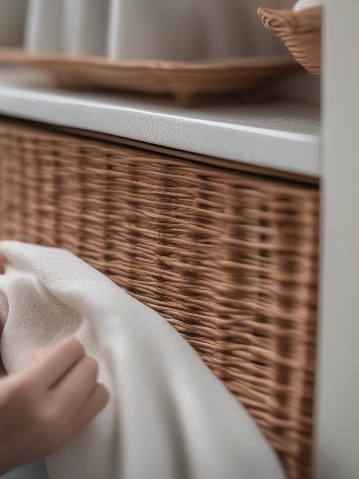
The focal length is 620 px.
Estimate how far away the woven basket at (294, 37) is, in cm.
34.9
